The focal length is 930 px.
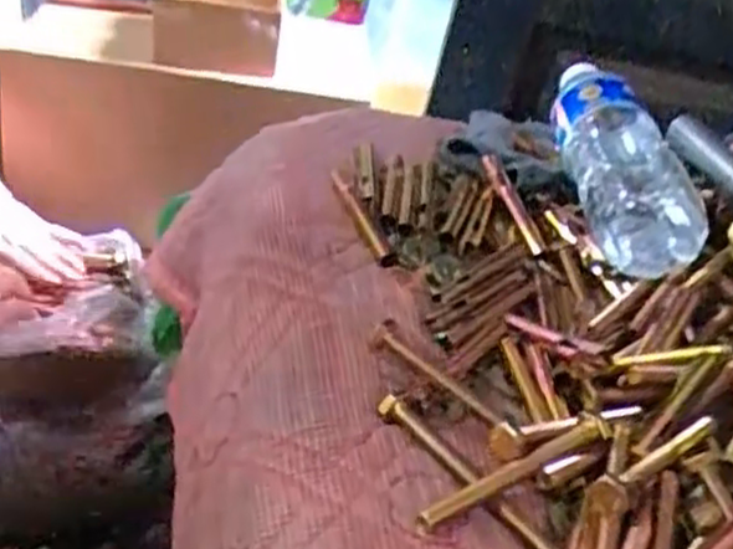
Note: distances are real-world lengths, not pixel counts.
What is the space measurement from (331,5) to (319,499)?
1549mm

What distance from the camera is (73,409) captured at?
789mm

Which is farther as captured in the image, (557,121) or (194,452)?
(557,121)

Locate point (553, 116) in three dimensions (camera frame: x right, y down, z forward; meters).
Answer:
(0.133, -0.113, 0.666)

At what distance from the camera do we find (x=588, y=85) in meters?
0.645

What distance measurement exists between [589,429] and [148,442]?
18.69 inches

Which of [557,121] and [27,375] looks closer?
[557,121]

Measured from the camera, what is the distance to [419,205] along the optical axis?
59.4 centimetres

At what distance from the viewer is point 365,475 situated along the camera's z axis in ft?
1.329

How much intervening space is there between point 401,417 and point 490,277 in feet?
0.430

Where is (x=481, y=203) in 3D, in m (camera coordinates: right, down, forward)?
(0.074, -0.046, 0.601)

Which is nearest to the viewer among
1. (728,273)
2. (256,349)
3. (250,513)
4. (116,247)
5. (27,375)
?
(250,513)

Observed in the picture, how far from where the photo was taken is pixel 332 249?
1.765 ft

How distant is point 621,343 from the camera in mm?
513

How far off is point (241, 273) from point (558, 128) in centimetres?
25.9

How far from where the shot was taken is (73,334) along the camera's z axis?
80.7cm

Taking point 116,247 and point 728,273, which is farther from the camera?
point 116,247

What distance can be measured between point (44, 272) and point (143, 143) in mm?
269

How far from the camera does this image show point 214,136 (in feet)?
3.362

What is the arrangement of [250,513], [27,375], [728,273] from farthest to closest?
[27,375]
[728,273]
[250,513]

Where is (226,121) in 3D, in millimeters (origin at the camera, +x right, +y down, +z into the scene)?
(-150, -164, 994)

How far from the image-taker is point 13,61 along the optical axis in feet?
3.177

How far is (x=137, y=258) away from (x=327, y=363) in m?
0.535
